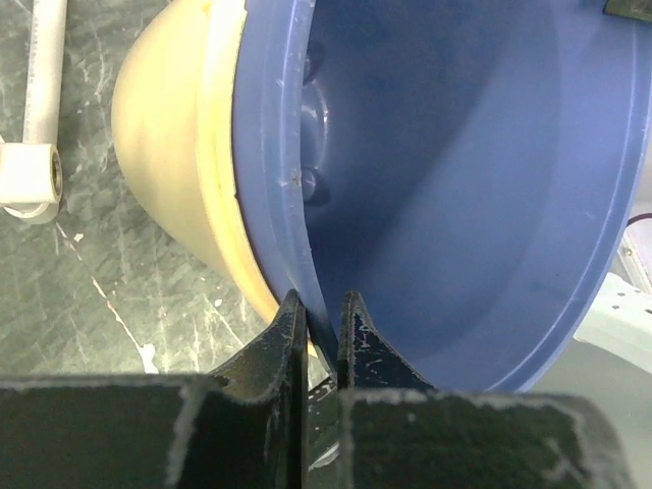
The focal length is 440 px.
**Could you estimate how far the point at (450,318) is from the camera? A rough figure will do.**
approximately 241 mm

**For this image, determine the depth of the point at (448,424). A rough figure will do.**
approximately 31 mm

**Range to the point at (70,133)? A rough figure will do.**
approximately 430 mm

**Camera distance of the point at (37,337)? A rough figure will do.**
approximately 404 mm

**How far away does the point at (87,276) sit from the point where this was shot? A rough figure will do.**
approximately 422 mm

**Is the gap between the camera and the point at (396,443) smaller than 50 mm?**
yes

